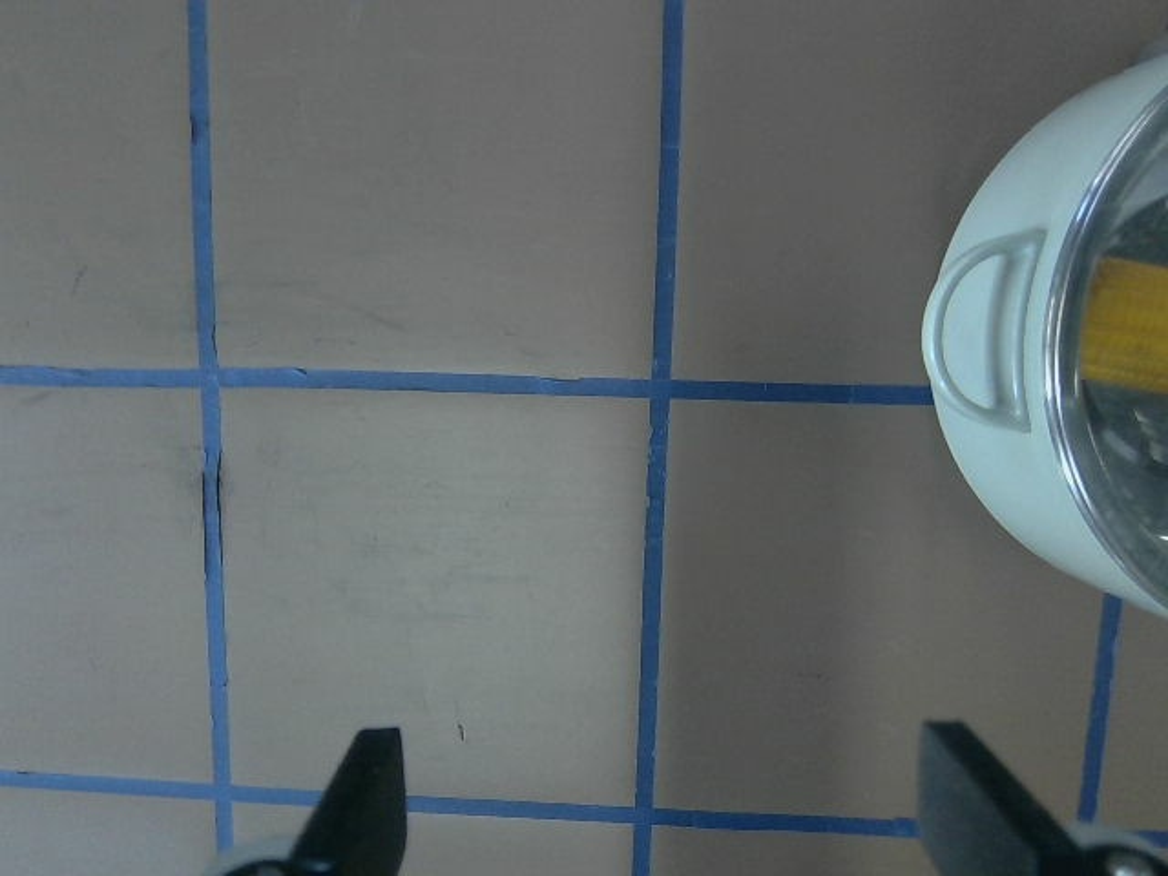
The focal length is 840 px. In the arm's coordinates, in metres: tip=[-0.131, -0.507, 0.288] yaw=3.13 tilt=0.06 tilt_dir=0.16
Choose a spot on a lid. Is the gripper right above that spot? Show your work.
Lid: at (1108, 302)
Spot straight below the gripper: (646, 486)
Gap right in the image ≈ 0.183 m
Gap up in the image ≈ 0.089 m
Image right, in the arm's axes = (cos(yaw), sin(yaw)) = (cos(3.13), sin(3.13)) = (-1.000, 0.012)
Image up, in the arm's axes = (-sin(yaw), cos(yaw)) = (-0.012, -1.000)
Move = gap right × image right + gap up × image up = 0.183 × (-1.000, 0.012) + 0.089 × (-0.012, -1.000) = (-0.184, -0.087) m
New position = tip + move = (-0.131, -0.507) + (-0.184, -0.087) = (-0.315, -0.594) m
Length of the move = √((-0.184)² + (-0.087)²) = 0.204 m
Lined up (within 0.02 m)? 0.204 ≥ 0.02, so no
